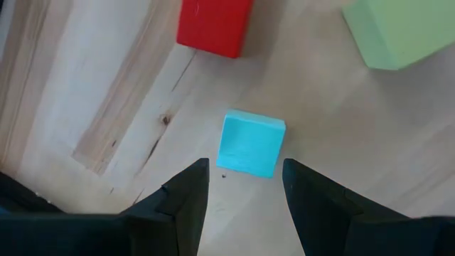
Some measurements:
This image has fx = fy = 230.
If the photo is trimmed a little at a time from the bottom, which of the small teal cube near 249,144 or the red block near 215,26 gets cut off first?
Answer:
the small teal cube
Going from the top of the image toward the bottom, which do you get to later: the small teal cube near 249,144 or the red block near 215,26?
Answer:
the small teal cube
